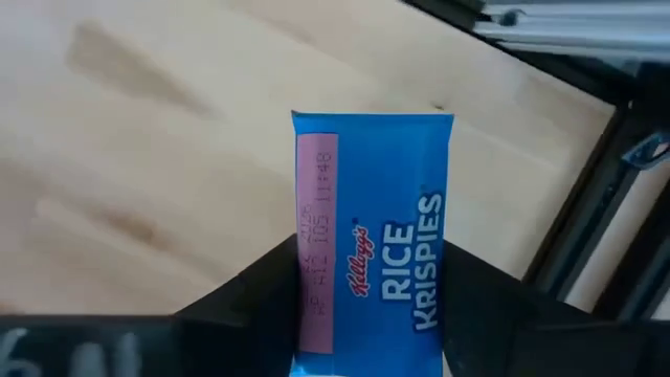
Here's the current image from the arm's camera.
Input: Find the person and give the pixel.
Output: Not in the image
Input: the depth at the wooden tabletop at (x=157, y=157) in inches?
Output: 9.5
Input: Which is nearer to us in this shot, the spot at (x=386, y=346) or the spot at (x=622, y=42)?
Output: spot at (x=386, y=346)
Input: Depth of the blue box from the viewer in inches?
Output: 3.2
